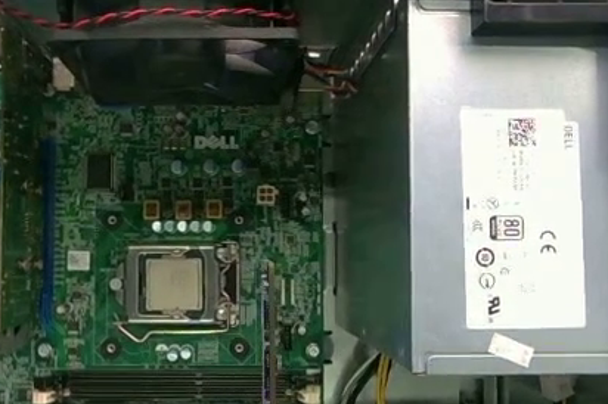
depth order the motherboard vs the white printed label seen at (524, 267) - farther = the motherboard
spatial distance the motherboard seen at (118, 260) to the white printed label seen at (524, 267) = 0.219 m
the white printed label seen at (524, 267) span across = 0.042 m
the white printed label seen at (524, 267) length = 0.077 m
